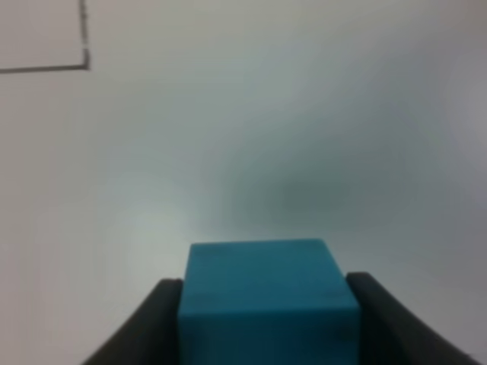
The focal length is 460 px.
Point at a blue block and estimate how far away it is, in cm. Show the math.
Location: (271, 302)
Endpoints: (181, 302), (356, 302)
Size in pixels = 356 - 181 = 175 px
Actual size ≈ 4.0 cm
Depth = focal length * actual size / size in pixels = 460 * 4.0 / 175 = 10.5 cm
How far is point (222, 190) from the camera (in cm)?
23.3
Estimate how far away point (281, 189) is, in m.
0.232
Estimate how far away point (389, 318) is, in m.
0.092
